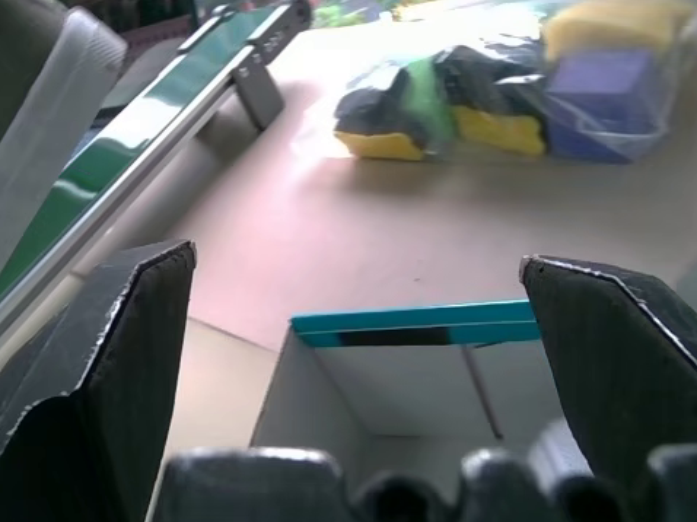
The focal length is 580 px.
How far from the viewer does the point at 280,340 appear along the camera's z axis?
1.143 ft

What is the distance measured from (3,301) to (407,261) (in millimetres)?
258

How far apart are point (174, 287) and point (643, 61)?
340 millimetres

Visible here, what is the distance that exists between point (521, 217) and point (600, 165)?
6.2 centimetres

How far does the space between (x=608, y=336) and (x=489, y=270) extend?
259mm

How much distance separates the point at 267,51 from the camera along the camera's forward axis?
545 millimetres

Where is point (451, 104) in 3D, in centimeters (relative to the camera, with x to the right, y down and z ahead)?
(7.0, -10.6, 39.1)

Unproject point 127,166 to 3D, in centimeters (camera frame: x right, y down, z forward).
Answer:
(-17.1, -7.3, 43.6)

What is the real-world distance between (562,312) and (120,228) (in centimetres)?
48.3

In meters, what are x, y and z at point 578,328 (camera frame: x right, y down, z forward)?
(0.034, 0.010, 0.087)

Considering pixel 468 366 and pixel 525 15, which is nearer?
pixel 468 366

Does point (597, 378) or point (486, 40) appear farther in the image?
point (486, 40)

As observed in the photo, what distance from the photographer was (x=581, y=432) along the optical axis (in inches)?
3.44

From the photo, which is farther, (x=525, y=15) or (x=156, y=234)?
(x=156, y=234)

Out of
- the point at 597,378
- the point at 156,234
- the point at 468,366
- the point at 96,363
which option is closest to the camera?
the point at 96,363

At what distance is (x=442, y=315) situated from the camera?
8.06 inches

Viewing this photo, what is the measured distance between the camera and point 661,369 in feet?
0.224

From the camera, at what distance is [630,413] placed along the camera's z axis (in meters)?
0.074

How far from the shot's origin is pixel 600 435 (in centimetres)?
8.2

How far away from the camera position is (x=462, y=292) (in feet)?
1.076

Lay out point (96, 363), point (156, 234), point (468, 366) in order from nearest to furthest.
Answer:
point (96, 363), point (468, 366), point (156, 234)

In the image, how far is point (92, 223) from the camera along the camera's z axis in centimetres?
40.5
